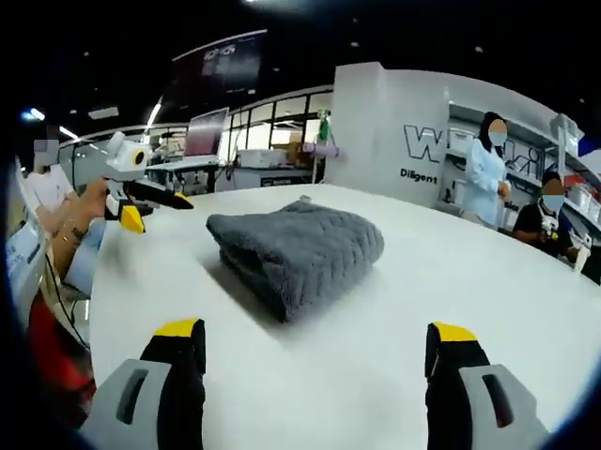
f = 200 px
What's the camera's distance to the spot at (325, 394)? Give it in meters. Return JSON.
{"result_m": 0.107}
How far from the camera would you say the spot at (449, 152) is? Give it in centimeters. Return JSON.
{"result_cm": 148.9}
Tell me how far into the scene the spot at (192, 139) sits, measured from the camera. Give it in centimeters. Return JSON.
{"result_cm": 81.2}
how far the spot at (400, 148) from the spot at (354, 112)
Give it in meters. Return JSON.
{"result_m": 0.843}
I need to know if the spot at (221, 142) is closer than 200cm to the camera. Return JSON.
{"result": true}
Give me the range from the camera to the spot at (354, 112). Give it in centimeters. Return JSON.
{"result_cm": 244.5}
